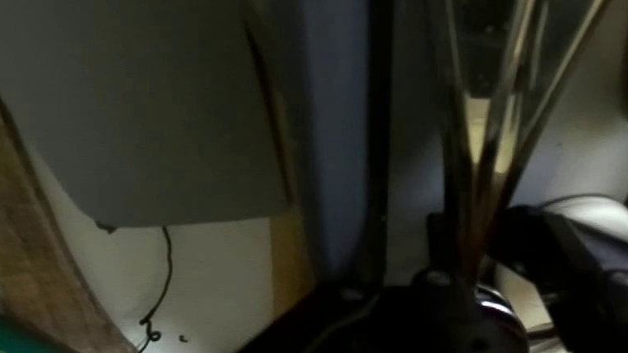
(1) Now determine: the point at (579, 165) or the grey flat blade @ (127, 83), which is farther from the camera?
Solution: The point at (579, 165) lies farther out.
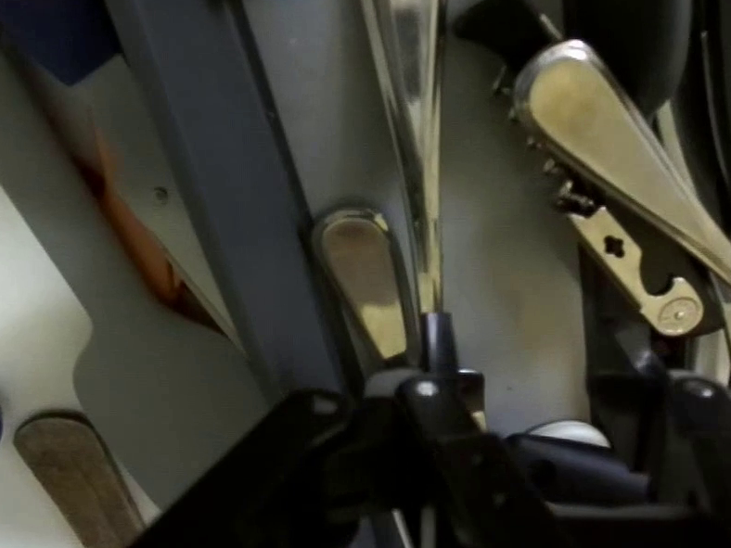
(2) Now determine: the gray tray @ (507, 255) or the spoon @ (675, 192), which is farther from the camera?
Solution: The gray tray lies farther out.
